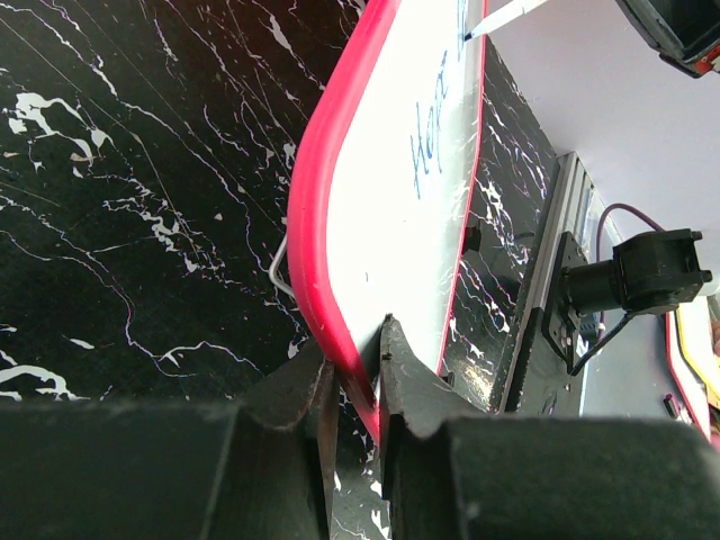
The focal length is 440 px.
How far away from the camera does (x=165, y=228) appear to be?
0.24 metres

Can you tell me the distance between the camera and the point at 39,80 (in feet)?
0.71

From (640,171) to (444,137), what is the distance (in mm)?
678

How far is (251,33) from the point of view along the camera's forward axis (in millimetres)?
321

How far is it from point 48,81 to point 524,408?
46.3cm

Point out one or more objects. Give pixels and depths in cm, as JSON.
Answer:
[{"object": "writing", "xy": [433, 125], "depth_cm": 19.1}]

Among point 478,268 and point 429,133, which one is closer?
point 429,133

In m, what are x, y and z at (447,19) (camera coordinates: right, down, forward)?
(0.037, -0.111, 0.189)

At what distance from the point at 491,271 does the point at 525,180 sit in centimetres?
19.6

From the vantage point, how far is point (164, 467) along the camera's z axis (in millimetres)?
32

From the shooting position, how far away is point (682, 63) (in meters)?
0.23

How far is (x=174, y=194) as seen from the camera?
252mm

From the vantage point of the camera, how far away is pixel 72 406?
0.112 feet

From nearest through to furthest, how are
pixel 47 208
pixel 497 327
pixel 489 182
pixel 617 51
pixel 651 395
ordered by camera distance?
1. pixel 47 208
2. pixel 497 327
3. pixel 489 182
4. pixel 617 51
5. pixel 651 395

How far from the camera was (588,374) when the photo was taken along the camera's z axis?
1.906 ft

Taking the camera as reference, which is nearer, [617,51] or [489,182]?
[489,182]

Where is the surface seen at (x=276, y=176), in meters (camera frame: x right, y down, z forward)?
(-0.060, -0.068, 0.306)

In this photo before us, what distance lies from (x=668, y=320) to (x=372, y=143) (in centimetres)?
96.2
